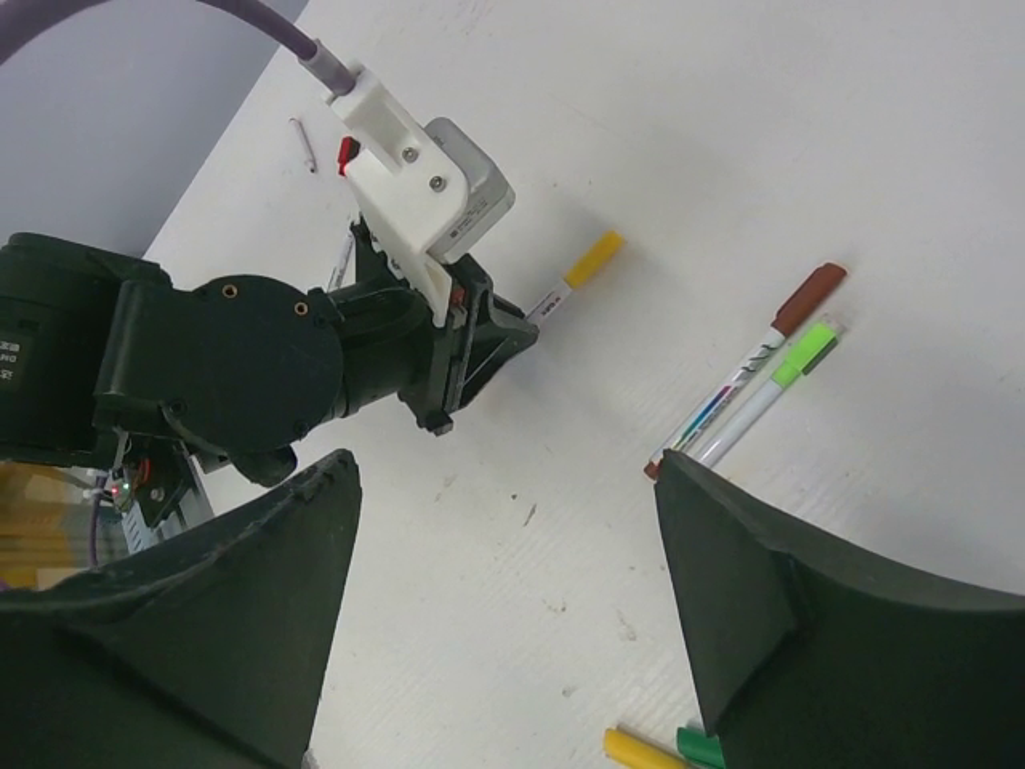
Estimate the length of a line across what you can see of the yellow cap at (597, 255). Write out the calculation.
Real size ≈ 4.3 cm
Opposite edges: (568, 285), (618, 235)
Size in the image = √((618 - 568)² + (285 - 235)²) = 71 px
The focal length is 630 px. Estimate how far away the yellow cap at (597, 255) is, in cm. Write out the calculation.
Distance from the camera = focal length × real size / size in the image = 630 × 4.3 / 71 = 38.2 cm
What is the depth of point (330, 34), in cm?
63.6
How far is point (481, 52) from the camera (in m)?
0.50
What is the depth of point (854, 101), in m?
0.33
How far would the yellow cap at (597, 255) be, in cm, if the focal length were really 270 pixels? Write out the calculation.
Distance from the camera = focal length × real size / size in the image = 270 × 4.3 / 71 = 16.4 cm
